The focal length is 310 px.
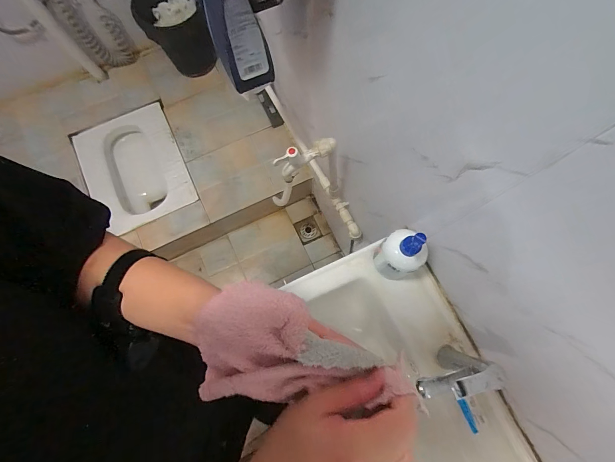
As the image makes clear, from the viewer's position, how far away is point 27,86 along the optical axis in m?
1.306

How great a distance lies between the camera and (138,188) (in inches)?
57.94

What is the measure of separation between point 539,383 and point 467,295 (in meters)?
0.150

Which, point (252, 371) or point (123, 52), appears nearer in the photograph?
point (252, 371)

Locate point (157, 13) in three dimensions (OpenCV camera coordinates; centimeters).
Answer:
(-59.4, -86.1, 124.5)

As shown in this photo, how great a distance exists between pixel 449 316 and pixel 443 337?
1.64 inches

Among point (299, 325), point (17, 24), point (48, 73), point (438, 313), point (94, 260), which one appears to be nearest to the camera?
point (299, 325)

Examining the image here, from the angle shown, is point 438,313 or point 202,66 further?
point 202,66

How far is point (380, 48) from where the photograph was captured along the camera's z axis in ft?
1.964

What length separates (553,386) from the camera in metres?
0.430

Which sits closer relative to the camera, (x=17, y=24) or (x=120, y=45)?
(x=17, y=24)

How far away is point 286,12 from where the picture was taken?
769mm

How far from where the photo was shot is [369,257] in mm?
630

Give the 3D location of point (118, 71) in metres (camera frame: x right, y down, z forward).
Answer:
(-0.870, -0.734, 1.446)

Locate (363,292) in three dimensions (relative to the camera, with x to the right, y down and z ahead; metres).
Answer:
(0.113, 0.123, 0.629)

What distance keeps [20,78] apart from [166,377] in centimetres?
156.0

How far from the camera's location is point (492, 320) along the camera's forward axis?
49.4 cm

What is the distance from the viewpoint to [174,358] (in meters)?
0.388

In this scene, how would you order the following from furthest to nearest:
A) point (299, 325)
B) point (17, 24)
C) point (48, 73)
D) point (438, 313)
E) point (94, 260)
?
point (48, 73)
point (17, 24)
point (438, 313)
point (94, 260)
point (299, 325)

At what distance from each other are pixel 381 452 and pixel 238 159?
126.9 cm

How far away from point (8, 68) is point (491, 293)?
1.798m

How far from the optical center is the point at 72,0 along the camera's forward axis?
1.154 meters

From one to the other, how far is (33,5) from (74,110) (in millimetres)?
393
